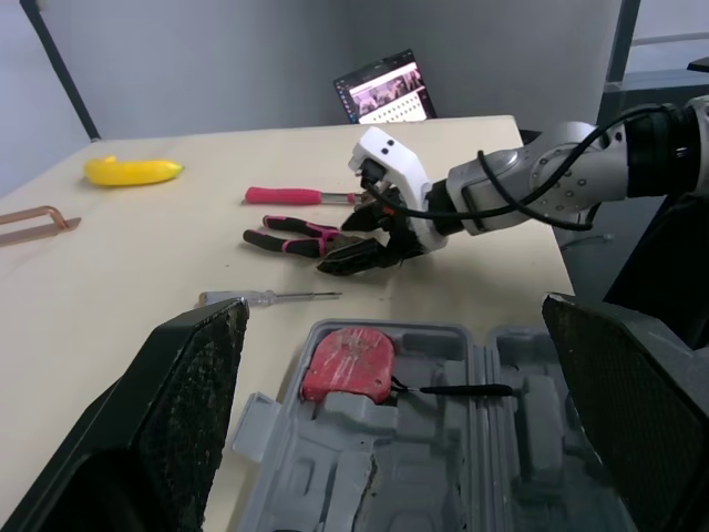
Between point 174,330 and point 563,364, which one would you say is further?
point 563,364

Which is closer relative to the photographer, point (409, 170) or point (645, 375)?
point (645, 375)

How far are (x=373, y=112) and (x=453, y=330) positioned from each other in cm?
82.0

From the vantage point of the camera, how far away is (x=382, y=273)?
40.1cm

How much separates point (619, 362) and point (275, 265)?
14.83 inches

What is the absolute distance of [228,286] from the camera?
0.411 metres

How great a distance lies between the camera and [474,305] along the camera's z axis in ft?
1.159

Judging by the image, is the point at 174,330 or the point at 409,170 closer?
the point at 174,330

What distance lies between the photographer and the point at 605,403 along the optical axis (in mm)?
78

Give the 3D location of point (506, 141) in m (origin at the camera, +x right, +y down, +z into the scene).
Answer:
(0.205, -0.170, 0.599)

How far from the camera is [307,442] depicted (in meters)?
0.259

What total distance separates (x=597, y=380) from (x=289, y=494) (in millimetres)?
201

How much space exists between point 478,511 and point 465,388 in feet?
0.229

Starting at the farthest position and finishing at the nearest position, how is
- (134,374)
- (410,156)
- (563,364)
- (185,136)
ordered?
(185,136) > (410,156) > (563,364) > (134,374)

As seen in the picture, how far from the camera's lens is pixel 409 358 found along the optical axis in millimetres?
306

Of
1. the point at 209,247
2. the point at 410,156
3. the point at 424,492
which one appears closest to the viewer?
the point at 424,492

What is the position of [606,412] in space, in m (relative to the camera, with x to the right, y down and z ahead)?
(0.045, 0.027, 0.078)

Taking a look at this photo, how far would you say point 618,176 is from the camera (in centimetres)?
29.4

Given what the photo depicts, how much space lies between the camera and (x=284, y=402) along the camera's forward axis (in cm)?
27.4

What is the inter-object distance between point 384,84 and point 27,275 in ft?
2.771

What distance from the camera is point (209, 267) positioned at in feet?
1.439

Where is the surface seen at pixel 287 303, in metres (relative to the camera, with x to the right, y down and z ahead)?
(-0.061, 0.033, 0.381)

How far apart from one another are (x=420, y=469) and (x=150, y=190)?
0.544m
